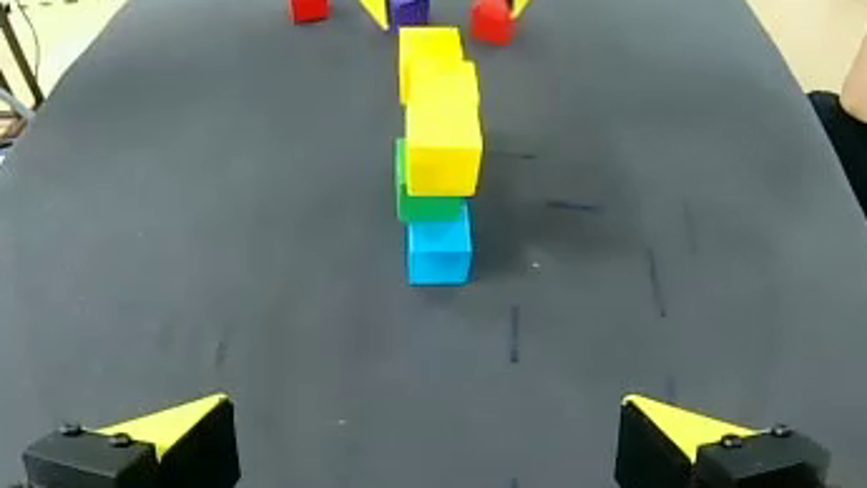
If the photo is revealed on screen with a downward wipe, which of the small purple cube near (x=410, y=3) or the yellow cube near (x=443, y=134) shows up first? the small purple cube
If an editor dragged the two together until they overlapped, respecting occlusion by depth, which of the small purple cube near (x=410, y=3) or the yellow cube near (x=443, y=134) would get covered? the small purple cube
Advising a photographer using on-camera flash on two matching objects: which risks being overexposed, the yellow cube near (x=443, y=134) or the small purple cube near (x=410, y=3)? the yellow cube
